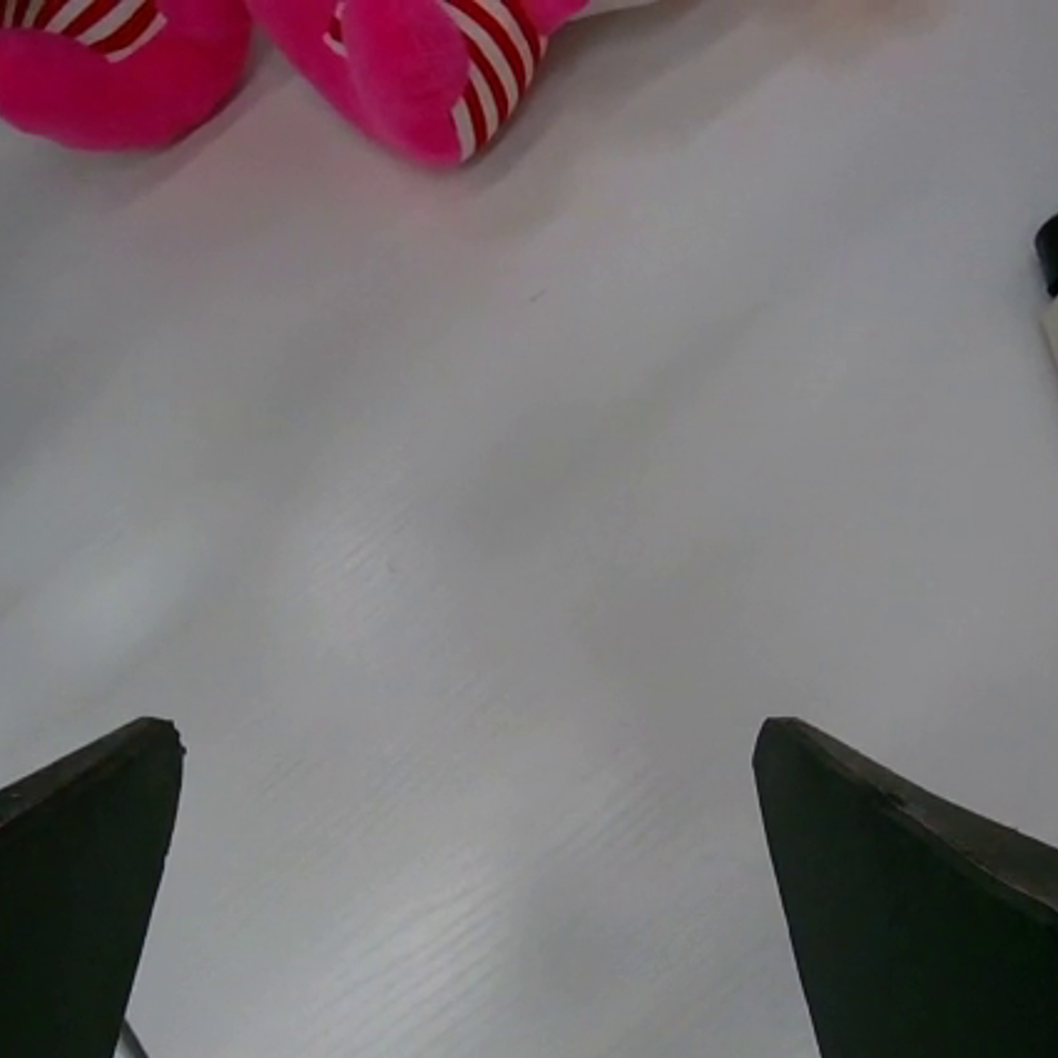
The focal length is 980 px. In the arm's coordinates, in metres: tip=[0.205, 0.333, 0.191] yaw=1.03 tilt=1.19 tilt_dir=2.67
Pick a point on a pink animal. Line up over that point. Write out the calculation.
Pink animal: at (431, 75)
Going straight down, the gripper lands at: (568, 832)
Error right in the image ≈ -0.034 m
Error up in the image ≈ 0.241 m
Image right, in the arm's axes = (cos(yaw), sin(yaw)) = (cos(1.03), sin(1.03)) = (0.515, 0.857)
Image up, in the arm's axes = (-sin(yaw), cos(yaw)) = (-0.857, 0.515)
Move = error right × image right + error up × image up = -0.034 × (0.515, 0.857) + 0.241 × (-0.857, 0.515) = (-0.224, 0.095) m
Goal = tip + move = (0.205, 0.333) + (-0.224, 0.095) = (-0.019, 0.428) m
Distance to move = √((-0.224)² + 0.095²) = 0.243 m
Lined up already (within 0.02 m)? 0.243 ≥ 0.02, so no
